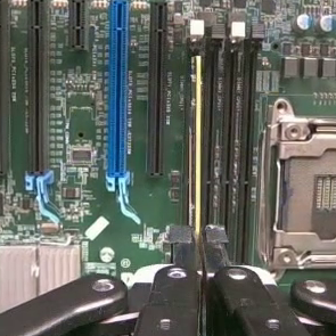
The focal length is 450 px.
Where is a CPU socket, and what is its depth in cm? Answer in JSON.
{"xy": [327, 189], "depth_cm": 24.6}
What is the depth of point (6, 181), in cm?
23.8
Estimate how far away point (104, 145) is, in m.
0.239
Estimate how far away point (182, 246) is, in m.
0.137
